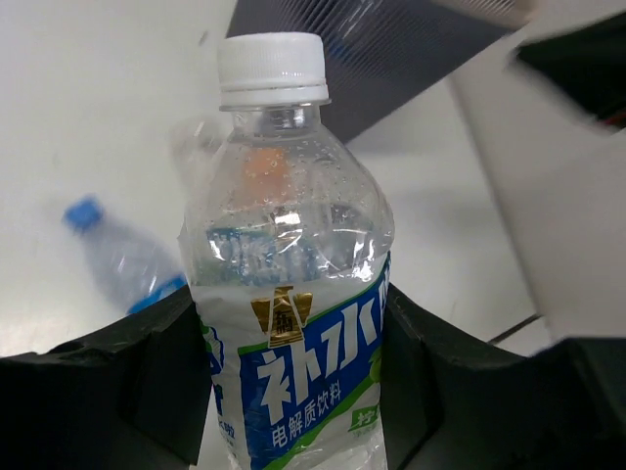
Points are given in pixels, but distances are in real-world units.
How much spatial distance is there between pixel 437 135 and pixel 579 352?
782 mm

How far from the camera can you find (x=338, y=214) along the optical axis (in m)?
0.10

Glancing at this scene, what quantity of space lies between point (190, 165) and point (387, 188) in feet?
1.06

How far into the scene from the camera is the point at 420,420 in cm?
7.4

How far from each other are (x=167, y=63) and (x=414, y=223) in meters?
0.44

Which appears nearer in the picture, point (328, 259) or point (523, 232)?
point (328, 259)

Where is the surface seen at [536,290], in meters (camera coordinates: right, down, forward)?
(0.437, 0.101, 0.745)

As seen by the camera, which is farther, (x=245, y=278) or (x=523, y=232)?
(x=523, y=232)

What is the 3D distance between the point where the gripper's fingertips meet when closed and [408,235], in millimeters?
513

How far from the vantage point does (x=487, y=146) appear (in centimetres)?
78.1

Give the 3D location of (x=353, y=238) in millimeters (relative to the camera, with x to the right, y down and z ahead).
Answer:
(10, 0, 95)

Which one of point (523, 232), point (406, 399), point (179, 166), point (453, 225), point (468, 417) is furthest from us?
point (523, 232)

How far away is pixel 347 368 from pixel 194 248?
5.1 cm

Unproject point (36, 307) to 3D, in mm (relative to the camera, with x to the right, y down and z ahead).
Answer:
(-262, 66, 361)

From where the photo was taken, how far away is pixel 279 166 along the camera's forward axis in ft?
0.33

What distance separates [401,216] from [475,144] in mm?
301

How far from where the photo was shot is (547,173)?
2.282ft

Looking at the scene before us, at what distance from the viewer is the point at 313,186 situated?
0.10 metres

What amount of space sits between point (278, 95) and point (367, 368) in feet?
0.25

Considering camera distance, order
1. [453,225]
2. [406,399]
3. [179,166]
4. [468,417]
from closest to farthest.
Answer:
1. [468,417]
2. [406,399]
3. [179,166]
4. [453,225]

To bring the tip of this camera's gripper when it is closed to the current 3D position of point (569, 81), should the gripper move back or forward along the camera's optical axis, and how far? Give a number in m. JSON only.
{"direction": "forward", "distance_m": 0.138}

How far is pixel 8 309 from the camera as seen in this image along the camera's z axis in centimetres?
35.0

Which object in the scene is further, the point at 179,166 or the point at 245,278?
the point at 179,166

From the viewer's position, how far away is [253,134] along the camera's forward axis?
10.6cm

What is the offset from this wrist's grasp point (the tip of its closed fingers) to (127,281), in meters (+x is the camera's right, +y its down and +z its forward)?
(-0.191, 0.029, 0.257)

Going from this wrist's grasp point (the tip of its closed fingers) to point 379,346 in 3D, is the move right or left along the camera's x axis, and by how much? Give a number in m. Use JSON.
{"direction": "right", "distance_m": 0.025}

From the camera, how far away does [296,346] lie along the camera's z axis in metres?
0.09
